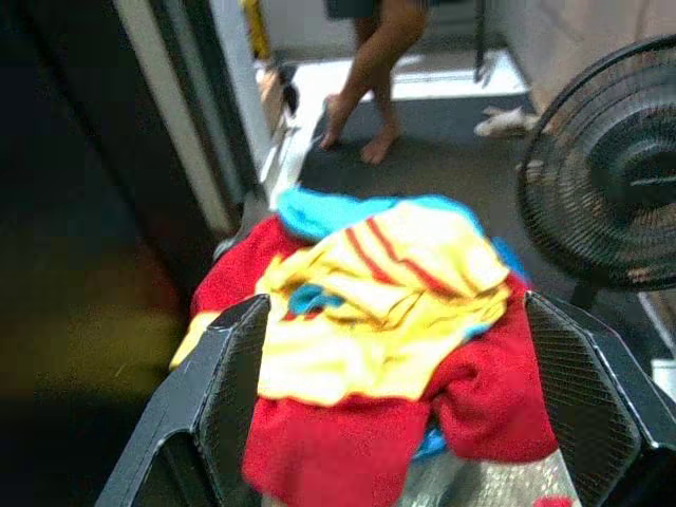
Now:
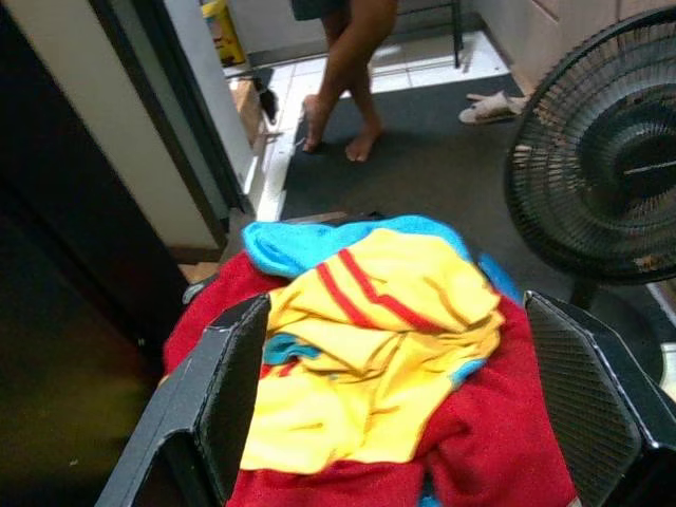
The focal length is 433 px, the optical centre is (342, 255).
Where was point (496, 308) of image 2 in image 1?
[504, 282]
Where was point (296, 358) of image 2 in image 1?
[319, 308]
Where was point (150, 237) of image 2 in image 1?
[189, 192]
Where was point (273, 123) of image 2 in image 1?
[292, 117]
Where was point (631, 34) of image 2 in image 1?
[648, 53]
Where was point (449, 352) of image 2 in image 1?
[459, 315]
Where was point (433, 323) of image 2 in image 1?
[447, 287]
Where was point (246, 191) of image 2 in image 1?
[262, 179]
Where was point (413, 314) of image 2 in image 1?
[430, 277]
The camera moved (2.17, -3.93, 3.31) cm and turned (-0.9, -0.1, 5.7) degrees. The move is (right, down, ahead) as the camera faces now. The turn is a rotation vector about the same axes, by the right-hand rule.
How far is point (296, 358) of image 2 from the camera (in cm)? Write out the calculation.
Same point in image 1: (319, 308)
Lens distortion: small
Without the rotation = (319, 308) rotated by (0.9, 0.1, -5.7) degrees = (325, 303)
Shift in y = 303 - 358 = -55 px
Pixels from centre = 303 - 255 = 48 px
Depth = (focal length * move down - pixels from centre * move ahead) / shift = (433 * (-3.93) - 48 * 3.31) / (-55) = (-1701.69 - 158.88) / (-55) = -1860.57 / (-55) = 33.8 cm
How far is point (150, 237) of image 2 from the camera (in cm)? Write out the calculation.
Same point in image 1: (189, 192)
Lens distortion: small
Without the rotation = (189, 192) rotated by (0.9, 0.1, -5.7) degrees = (184, 201)
Shift in y = 201 - 237 = -36 px
Pixels from centre = 201 - 255 = -54 px
Depth = (focal length * move down - pixels from centre * move ahead) / shift = (433 * (-3.93) - (-54) * 3.31) / (-36) = (-1701.69 - (-178.74)) / (-36) = -1522.95 / (-36) = 42.3 cm
